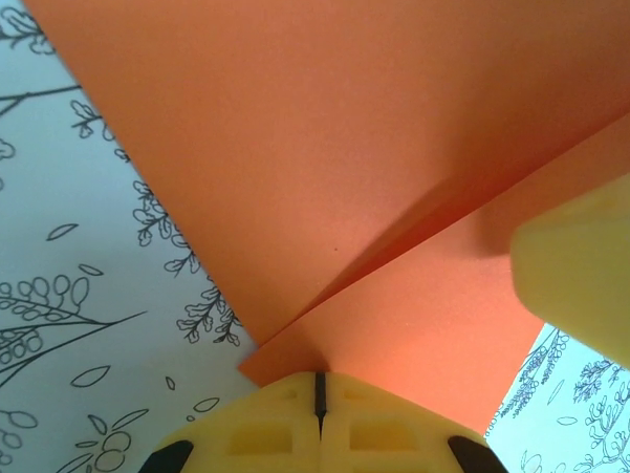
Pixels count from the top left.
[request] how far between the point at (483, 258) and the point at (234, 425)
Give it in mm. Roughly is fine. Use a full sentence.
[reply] The 3D distance between the point at (483, 258) and the point at (234, 425) comes to 69 millimetres.
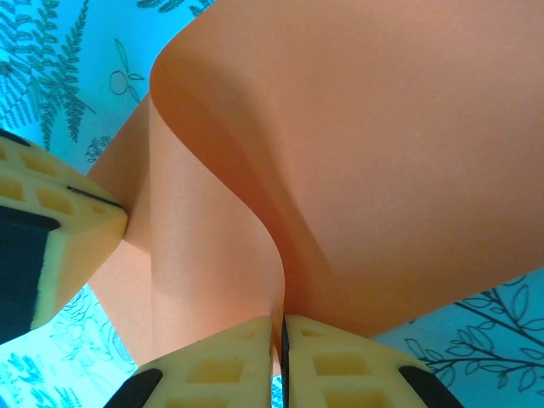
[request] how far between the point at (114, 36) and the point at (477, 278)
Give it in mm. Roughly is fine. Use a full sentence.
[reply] The 3D distance between the point at (114, 36) and the point at (477, 278) comes to 127 millimetres.
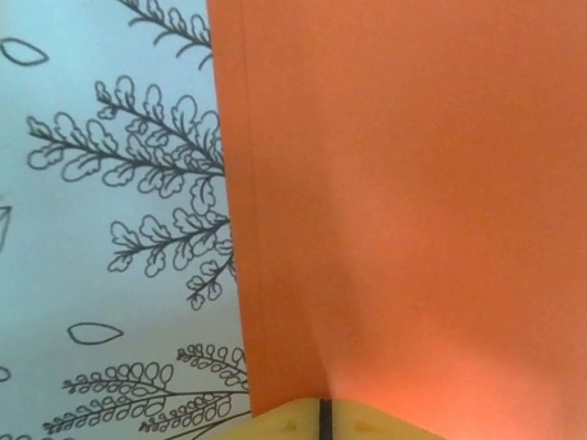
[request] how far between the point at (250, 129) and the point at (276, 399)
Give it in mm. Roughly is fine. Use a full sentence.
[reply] The 3D distance between the point at (250, 129) and the point at (276, 399) comes to 47 millimetres.
